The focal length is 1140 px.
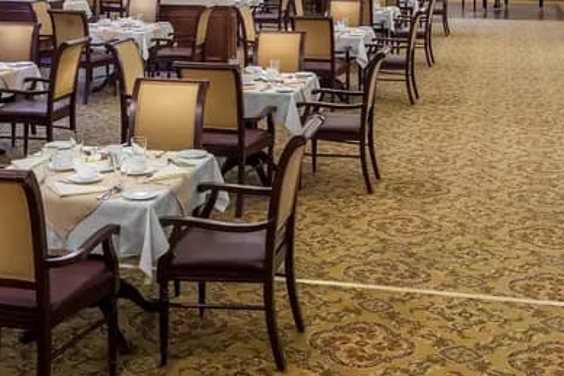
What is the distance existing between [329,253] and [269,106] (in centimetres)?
188

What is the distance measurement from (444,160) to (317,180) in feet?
4.02

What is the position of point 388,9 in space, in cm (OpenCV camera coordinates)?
(150, -252, 1598)

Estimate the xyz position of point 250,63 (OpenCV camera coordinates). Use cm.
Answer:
(-35, -139, 1269)

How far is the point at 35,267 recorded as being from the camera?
3990mm

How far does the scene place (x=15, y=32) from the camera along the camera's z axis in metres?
9.97

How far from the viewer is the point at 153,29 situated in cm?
1307

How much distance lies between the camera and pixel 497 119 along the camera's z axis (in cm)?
1102

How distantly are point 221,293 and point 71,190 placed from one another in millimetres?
1186

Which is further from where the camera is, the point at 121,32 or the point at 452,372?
the point at 121,32

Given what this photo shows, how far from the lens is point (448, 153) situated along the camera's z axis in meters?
9.33

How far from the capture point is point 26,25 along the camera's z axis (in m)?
10.1

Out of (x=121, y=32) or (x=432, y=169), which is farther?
(x=121, y=32)

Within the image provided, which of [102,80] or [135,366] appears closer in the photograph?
[135,366]

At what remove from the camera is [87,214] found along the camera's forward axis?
470 cm

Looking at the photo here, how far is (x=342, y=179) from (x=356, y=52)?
415 cm

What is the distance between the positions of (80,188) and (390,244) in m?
2.33

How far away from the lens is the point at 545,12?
85.1ft

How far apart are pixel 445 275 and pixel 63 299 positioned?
97.7 inches

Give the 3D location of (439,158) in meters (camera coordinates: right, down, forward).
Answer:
(1.25, -0.23, 9.08)

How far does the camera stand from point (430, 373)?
466 cm

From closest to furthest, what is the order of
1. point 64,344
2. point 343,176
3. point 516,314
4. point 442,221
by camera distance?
point 64,344 < point 516,314 < point 442,221 < point 343,176

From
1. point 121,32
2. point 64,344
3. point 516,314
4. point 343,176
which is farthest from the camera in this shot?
point 121,32
